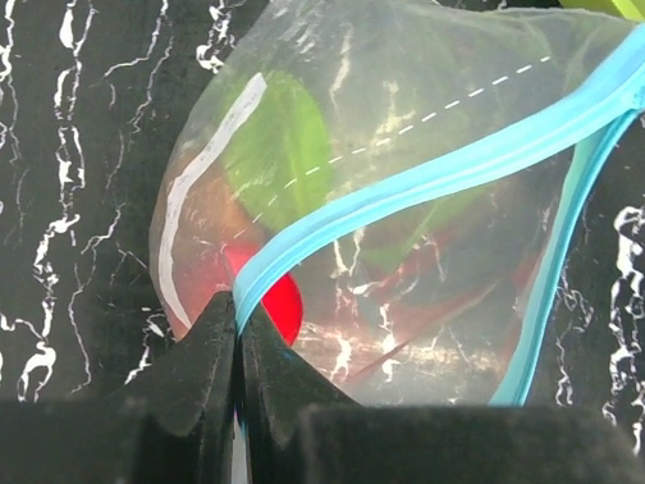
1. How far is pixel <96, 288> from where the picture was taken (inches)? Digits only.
15.2
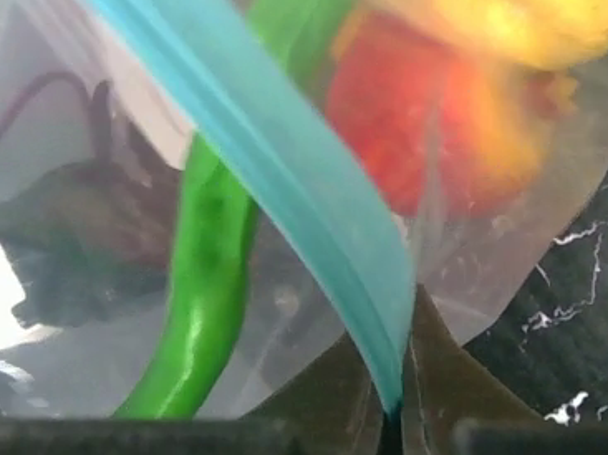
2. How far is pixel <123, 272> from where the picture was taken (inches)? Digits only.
15.8
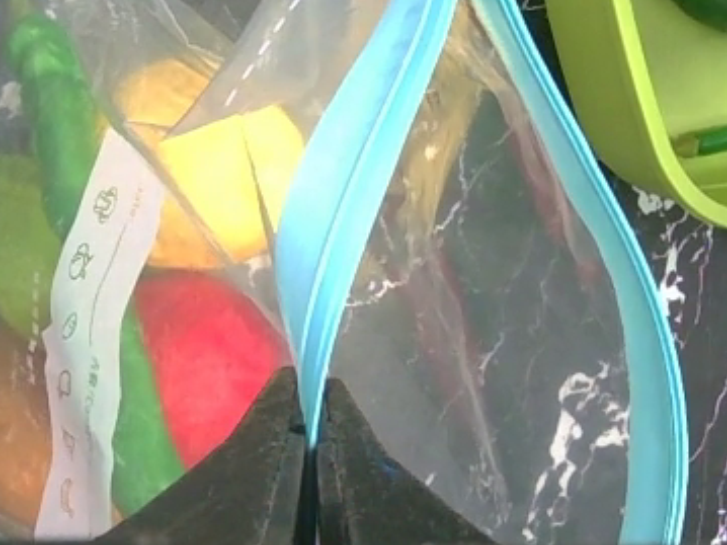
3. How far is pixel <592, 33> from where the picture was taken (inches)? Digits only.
15.3
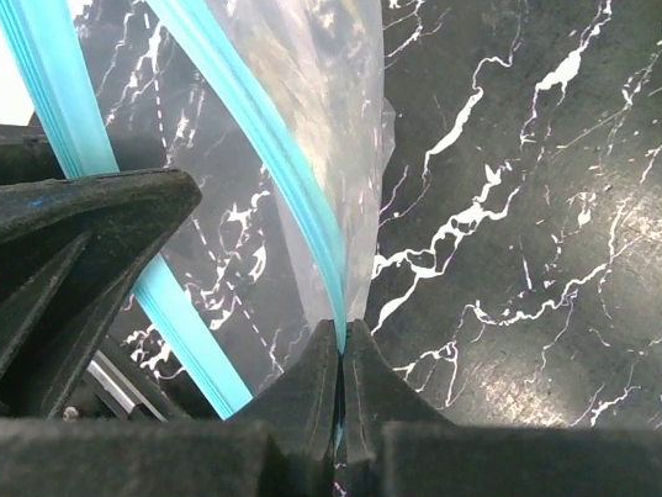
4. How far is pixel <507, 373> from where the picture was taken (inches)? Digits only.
12.4
